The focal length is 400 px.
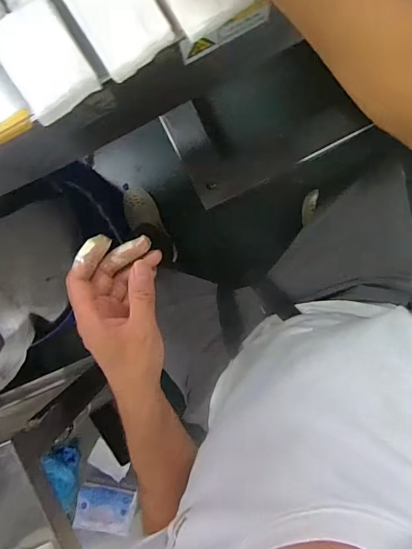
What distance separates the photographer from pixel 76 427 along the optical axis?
1025 millimetres

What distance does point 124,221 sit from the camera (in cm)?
124.4

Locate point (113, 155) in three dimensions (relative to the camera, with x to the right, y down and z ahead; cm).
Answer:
(-33.0, -42.7, 142.6)

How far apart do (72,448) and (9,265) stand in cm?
52.6

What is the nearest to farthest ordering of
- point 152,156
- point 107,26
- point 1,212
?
point 107,26, point 1,212, point 152,156

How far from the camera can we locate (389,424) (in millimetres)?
233

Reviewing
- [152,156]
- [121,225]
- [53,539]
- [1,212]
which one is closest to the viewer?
[53,539]

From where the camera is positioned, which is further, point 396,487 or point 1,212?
point 1,212

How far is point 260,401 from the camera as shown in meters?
0.362

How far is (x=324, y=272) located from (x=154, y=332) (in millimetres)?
403

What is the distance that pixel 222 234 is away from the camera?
1.254m

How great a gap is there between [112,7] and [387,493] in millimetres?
442

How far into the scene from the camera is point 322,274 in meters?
0.678

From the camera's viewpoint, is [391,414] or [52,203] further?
[52,203]

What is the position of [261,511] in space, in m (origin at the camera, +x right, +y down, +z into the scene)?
(0.034, 0.148, 0.248)

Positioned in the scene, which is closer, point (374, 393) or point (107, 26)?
point (374, 393)

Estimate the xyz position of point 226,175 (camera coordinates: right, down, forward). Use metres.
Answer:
(0.060, -0.291, 1.174)

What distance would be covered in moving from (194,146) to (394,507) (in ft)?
3.541

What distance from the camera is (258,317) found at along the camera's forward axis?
68.1 centimetres

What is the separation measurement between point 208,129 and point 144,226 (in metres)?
0.341

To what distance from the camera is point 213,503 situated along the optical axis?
295mm

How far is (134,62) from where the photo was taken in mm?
388

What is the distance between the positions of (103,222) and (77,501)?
2.298 feet
